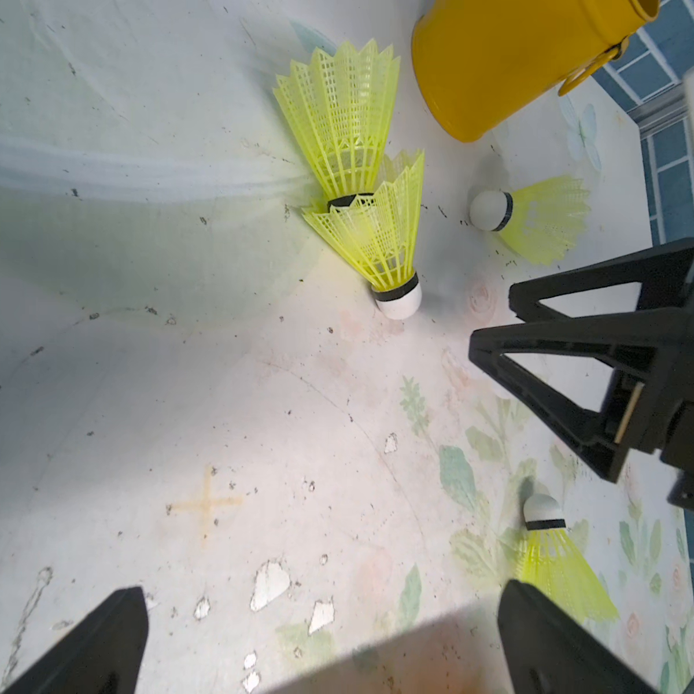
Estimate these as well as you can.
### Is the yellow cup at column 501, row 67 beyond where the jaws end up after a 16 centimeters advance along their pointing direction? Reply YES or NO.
YES

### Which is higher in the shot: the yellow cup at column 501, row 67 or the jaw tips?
The yellow cup at column 501, row 67 is higher in the shot.

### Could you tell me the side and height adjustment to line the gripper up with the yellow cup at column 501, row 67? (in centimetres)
Roughly 11.5 centimeters right and 13.8 centimeters up.

